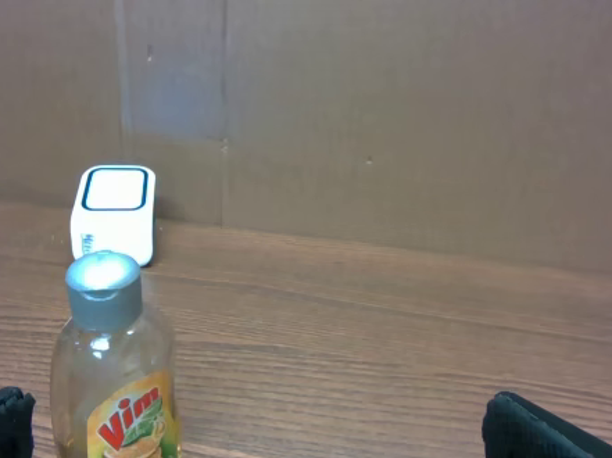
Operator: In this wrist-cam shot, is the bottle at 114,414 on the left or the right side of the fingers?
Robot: left
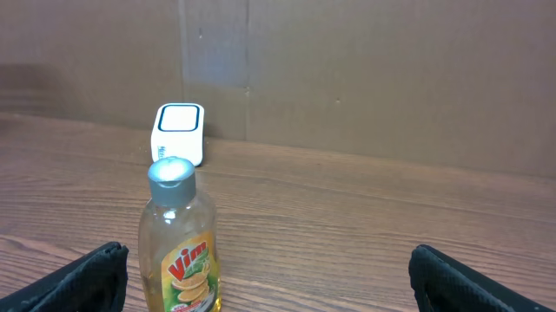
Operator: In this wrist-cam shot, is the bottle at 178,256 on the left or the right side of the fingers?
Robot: left
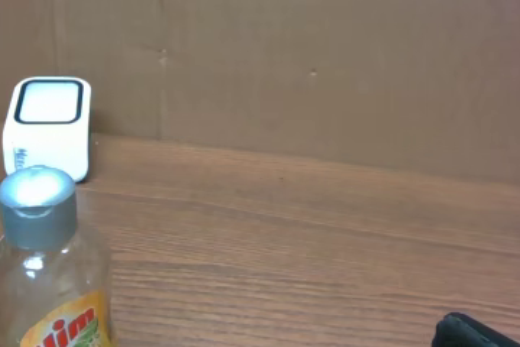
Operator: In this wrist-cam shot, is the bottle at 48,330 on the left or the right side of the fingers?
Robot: left
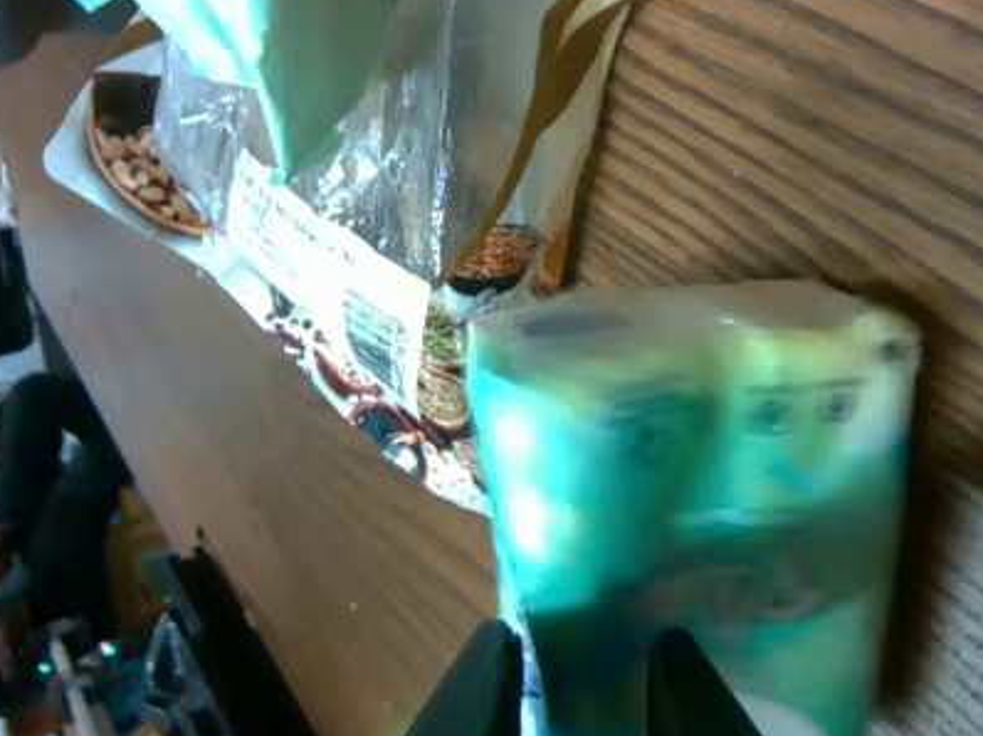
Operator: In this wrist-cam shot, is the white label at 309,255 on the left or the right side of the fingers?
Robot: left
